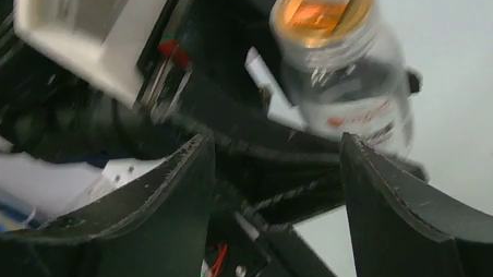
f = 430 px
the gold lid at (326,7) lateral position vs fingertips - right by 19 millimetres
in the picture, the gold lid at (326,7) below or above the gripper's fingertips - above
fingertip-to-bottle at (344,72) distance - 38 millimetres
